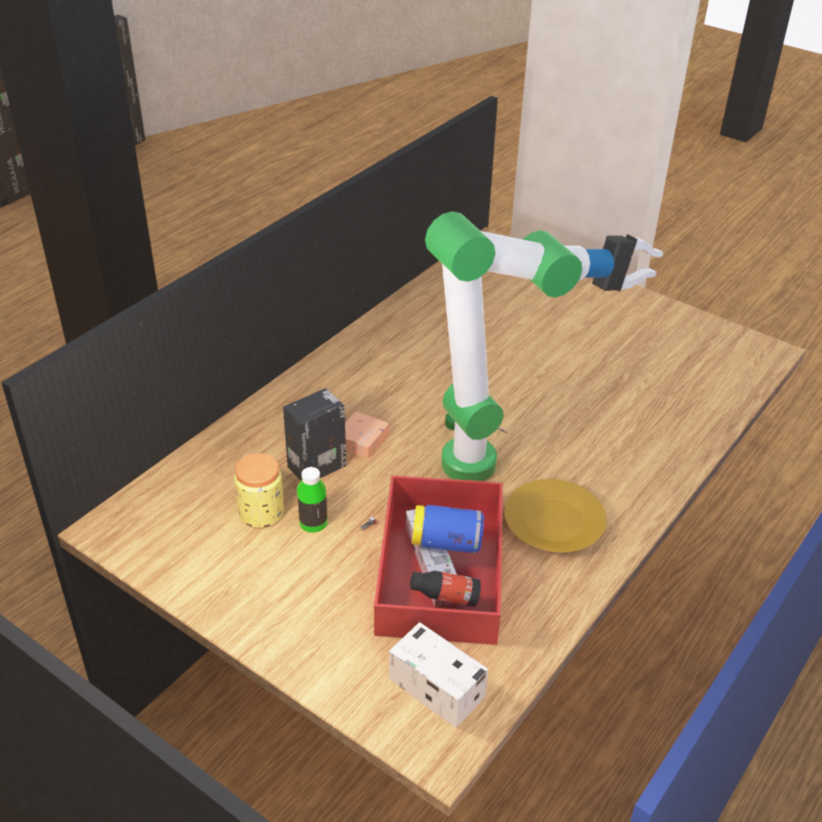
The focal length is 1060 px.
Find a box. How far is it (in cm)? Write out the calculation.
Position in the image: (437, 674)
Endpoints: (397, 644), (478, 703)
Size in pixels = √((478 - 397)² + (703 - 644)²) = 100 px
True size ≈ 15.1 cm
Distance = focal length × true size / size in pixels = 1060 × 15.1 / 100 = 160.1 cm
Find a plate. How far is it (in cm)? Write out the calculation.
Position in the image: (555, 515)
Endpoints: (505, 515), (606, 515)
Size in pixels = 606 - 505 = 101 px
True size ≈ 18.3 cm
Distance = focal length × true size / size in pixels = 1060 × 18.3 / 101 = 192.1 cm
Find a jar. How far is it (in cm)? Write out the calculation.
Position in the image: (259, 490)
Endpoints: (254, 453), (263, 526)
Size in pixels = √((263 - 254)² + (526 - 453)²) = 74 px
True size ≈ 13.1 cm
Distance = focal length × true size / size in pixels = 1060 × 13.1 / 74 = 187.6 cm
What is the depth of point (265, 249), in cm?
203.0
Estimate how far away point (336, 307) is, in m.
2.312
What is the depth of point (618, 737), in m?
2.302
